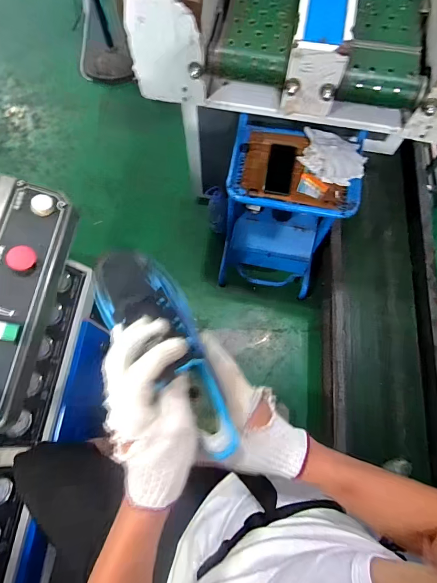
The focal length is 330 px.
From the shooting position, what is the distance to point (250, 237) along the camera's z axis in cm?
135.4

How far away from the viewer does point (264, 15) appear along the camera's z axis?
0.658 meters

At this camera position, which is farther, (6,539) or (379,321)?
(379,321)

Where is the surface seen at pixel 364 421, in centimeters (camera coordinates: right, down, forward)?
(50.7, 44.9, 115.7)

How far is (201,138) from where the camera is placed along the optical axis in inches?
48.18

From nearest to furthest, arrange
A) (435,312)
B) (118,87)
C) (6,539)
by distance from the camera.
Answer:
(6,539) < (435,312) < (118,87)

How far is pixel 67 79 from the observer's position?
74.68 inches

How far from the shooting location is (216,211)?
139.1 centimetres

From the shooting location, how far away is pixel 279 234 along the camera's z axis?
1.325m

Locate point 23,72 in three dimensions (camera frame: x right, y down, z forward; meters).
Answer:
(-1.103, -1.241, 1.888)

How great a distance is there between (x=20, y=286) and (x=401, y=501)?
606mm

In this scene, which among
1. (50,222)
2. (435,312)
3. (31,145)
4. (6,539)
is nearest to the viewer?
(50,222)

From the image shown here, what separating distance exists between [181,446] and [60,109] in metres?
2.042

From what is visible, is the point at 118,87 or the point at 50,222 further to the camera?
the point at 118,87

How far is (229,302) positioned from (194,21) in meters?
1.020

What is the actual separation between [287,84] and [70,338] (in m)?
0.732

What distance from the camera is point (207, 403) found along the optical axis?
0.344 metres

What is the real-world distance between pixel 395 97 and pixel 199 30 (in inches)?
15.17

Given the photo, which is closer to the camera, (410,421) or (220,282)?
(410,421)

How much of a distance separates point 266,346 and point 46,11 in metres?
2.486

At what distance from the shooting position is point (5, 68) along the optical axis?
6.054 feet

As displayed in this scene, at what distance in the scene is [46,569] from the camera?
61.4 cm

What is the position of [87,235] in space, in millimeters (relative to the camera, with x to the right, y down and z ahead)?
(-585, -251, 1491)
